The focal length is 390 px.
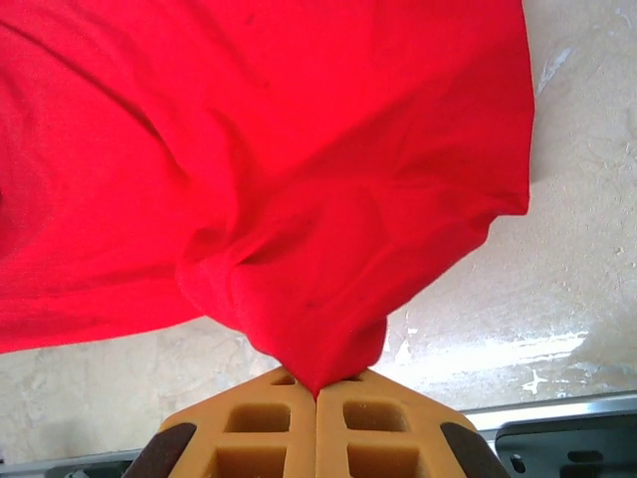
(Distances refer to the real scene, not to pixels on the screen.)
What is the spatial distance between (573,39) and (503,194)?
83mm

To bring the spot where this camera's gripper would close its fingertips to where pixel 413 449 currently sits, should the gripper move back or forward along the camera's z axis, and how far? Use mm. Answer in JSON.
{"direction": "back", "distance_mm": 35}

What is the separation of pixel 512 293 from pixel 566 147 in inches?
3.31

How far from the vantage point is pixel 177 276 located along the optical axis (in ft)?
1.079

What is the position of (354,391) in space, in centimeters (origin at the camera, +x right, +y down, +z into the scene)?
(0.7, 3.0, 7.5)

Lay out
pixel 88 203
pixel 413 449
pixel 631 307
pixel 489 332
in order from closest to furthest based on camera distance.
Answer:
pixel 413 449 < pixel 631 307 < pixel 489 332 < pixel 88 203

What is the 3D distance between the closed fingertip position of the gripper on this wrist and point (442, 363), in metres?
0.183

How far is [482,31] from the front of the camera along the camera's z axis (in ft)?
0.698

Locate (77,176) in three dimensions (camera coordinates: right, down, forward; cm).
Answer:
(-24.6, -6.1, 40.0)

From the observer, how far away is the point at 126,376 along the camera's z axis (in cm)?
42.8

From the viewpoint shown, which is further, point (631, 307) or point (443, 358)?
point (443, 358)

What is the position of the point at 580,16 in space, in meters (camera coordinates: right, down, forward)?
(0.132, -0.110, 0.194)

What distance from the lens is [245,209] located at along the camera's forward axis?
0.954 feet

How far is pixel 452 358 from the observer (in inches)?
9.73

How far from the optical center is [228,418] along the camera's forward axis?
0.067 meters

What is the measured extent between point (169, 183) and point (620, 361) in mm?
336

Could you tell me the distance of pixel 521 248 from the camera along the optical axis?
0.722 feet

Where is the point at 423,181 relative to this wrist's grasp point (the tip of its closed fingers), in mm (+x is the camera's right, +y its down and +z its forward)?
(64, -67, 141)

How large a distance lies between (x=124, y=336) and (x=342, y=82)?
1.078 ft

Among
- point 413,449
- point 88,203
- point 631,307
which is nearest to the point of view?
point 413,449

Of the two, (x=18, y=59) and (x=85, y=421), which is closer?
(x=18, y=59)

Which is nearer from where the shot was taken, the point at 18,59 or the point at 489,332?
the point at 489,332

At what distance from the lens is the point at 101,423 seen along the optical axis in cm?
46.8

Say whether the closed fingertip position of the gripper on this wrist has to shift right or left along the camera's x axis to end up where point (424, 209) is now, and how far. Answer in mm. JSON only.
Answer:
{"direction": "right", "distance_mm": 62}

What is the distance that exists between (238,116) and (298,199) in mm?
84

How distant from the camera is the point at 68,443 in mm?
514

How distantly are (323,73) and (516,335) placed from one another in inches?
8.01
